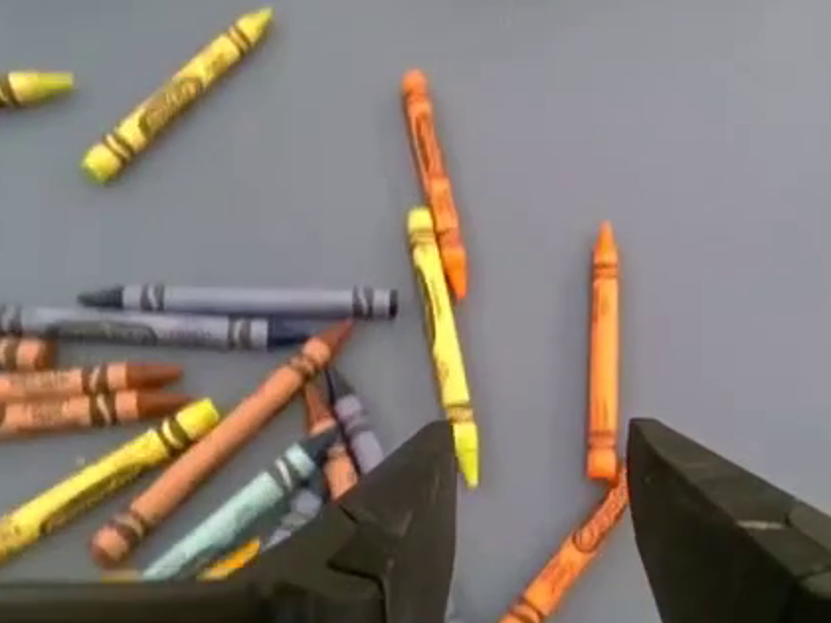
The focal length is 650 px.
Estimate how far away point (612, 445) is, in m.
0.20
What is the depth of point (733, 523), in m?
0.07
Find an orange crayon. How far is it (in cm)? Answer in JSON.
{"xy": [430, 159], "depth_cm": 22.4}
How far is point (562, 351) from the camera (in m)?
0.21
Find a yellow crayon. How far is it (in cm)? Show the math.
Pixel: (426, 256)
Endpoints: (414, 208), (474, 485)
Span in pixels = sqrt((474 - 414)^2 + (485 - 208)^2) = 283 px
Physical span: about 9.2 cm
Distance = focal length * physical span / span in pixels = 650 * 9.2 / 283 = 21.1 cm
